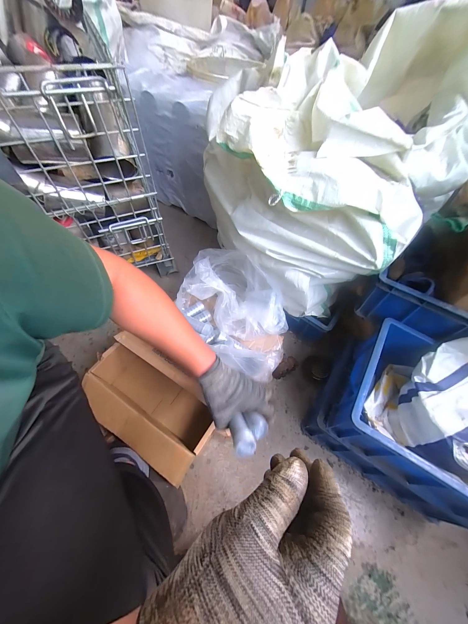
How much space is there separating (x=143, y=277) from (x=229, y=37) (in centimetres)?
154.4

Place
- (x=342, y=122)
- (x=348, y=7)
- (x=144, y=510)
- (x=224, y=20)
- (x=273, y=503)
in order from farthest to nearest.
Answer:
(x=348, y=7) > (x=224, y=20) > (x=342, y=122) > (x=144, y=510) > (x=273, y=503)

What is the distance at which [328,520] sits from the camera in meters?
0.151

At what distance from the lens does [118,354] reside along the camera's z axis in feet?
2.434

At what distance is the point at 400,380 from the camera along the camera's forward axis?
59.6 cm

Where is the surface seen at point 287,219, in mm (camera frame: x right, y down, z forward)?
(134, -231, 566)

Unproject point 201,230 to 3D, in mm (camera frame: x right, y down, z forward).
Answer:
(-162, -406, 1130)

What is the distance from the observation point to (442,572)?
1.734ft

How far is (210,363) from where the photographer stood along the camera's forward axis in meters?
0.407

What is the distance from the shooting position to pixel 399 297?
0.518 metres

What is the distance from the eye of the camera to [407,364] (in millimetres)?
611

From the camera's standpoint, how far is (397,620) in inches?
19.29

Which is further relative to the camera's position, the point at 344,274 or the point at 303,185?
the point at 344,274

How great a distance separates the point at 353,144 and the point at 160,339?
1.610 ft

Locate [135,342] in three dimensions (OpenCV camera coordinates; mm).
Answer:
(-278, 88, 641)

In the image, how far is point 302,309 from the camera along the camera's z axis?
0.666 meters

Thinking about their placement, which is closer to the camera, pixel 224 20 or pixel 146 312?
pixel 146 312

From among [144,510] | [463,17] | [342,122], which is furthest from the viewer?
[463,17]

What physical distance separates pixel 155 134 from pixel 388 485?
1426mm

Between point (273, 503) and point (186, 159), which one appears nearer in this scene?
point (273, 503)

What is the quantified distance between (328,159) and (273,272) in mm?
275

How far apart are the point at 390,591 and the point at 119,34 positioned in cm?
198.5

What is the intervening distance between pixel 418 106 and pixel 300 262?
1.907 ft
